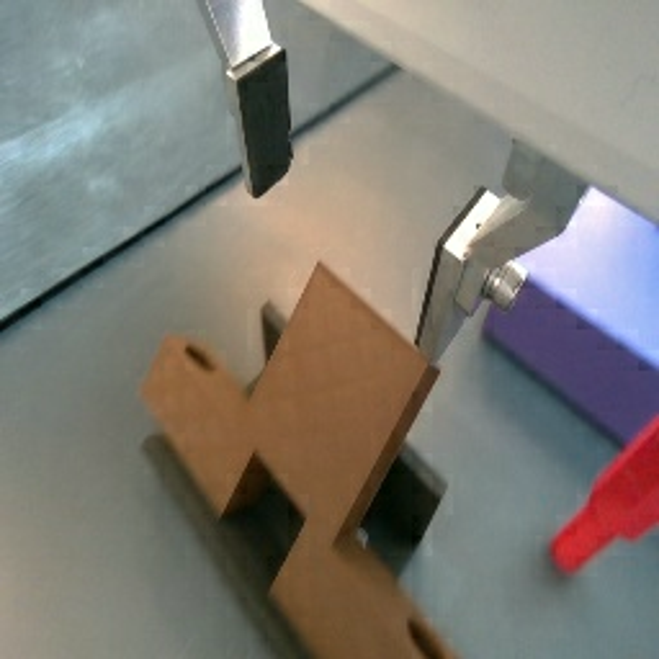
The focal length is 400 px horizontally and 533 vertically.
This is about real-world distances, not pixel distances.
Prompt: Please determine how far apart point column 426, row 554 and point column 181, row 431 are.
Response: approximately 13.6 cm

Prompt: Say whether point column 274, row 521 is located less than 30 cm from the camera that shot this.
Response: yes

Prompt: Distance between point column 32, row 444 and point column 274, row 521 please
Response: approximately 14.8 cm

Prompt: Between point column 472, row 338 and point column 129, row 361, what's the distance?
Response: approximately 23.5 cm

